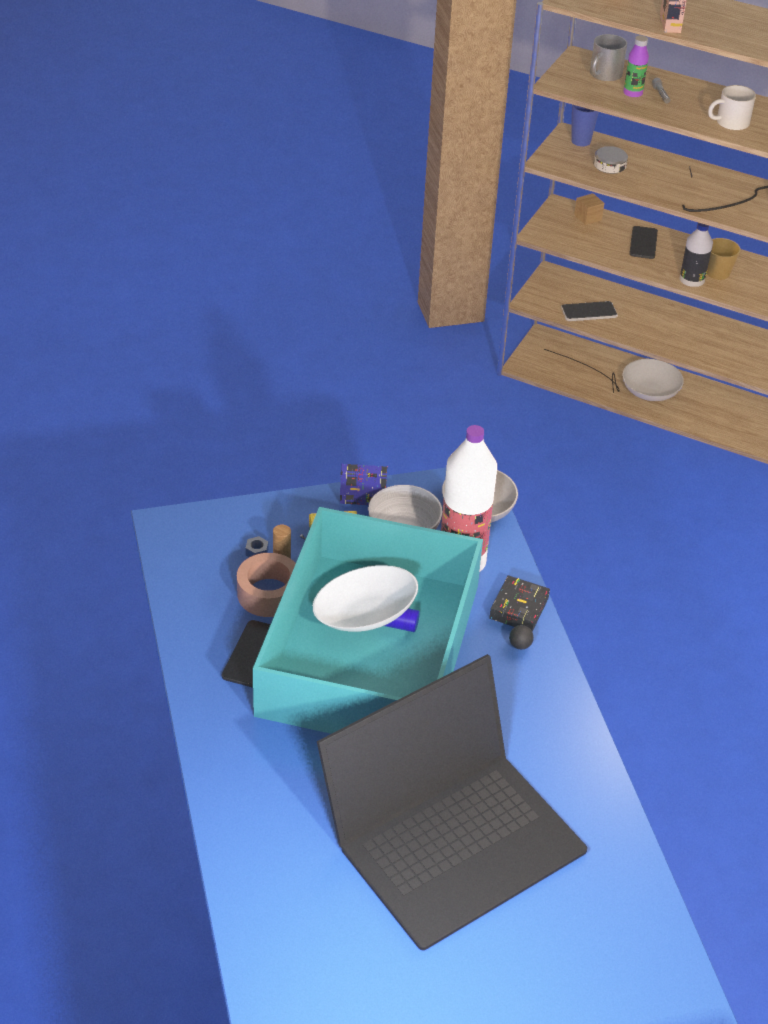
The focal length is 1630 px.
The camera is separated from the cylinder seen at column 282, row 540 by 2.9 metres.
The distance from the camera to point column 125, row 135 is 5.5 metres.
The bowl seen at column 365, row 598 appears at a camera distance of 2.9 metres.
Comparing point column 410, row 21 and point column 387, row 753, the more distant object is point column 410, row 21.
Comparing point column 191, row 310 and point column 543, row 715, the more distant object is point column 191, row 310.
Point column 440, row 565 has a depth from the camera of 2.9 metres.
